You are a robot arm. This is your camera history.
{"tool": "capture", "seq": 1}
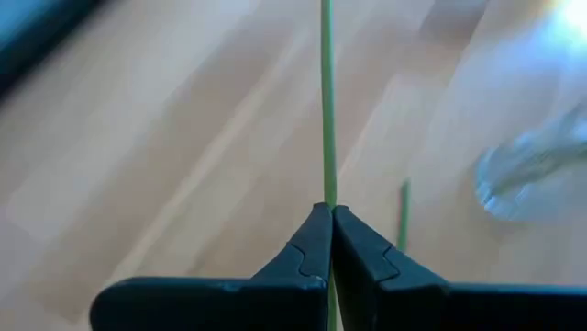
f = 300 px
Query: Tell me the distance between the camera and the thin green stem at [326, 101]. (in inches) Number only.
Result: 10.0
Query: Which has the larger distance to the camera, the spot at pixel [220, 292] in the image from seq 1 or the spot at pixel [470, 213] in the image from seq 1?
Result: spot at pixel [470, 213] in the image from seq 1
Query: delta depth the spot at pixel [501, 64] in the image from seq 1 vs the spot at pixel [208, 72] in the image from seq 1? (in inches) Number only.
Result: 1.6
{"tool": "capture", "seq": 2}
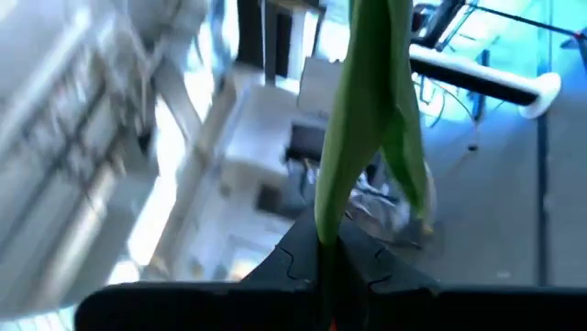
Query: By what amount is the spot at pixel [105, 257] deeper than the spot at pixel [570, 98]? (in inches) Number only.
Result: 25.3
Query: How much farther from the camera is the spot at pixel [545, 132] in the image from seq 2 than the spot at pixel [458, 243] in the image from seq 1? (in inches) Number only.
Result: 63.9
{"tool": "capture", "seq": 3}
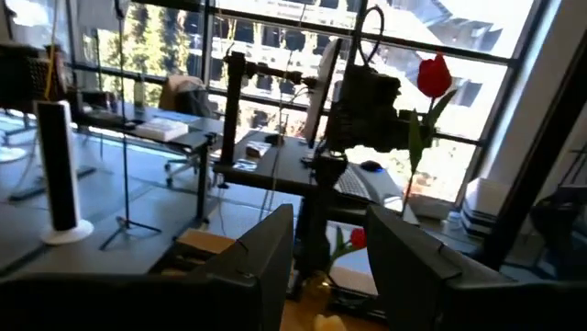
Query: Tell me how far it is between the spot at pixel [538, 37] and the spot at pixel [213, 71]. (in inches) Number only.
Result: 128.3
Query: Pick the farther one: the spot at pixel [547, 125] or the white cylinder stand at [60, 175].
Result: white cylinder stand at [60, 175]
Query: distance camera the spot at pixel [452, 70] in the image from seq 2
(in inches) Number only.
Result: 78.8
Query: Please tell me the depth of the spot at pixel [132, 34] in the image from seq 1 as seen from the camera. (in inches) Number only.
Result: 9.9
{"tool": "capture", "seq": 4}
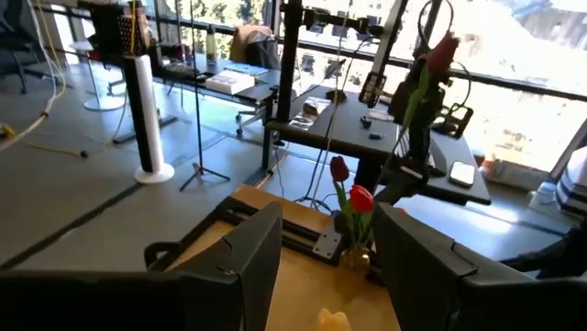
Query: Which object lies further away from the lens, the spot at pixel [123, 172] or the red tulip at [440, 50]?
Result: spot at pixel [123, 172]
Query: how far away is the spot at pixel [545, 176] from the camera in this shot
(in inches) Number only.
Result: 111.9
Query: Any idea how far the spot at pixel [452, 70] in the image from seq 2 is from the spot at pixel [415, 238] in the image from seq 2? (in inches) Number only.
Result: 68.8
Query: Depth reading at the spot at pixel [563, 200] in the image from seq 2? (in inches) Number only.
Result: 62.4
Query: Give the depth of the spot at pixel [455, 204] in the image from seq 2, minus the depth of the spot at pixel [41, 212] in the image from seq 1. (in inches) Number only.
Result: 94.1
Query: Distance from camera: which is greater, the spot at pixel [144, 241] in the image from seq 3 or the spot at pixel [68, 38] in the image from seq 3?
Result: spot at pixel [68, 38] in the image from seq 3
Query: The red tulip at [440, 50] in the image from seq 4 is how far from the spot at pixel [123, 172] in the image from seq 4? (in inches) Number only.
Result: 101.3
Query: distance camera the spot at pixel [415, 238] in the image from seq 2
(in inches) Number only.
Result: 120.2
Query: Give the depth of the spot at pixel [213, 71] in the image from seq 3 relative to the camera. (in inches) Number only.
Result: 135.2
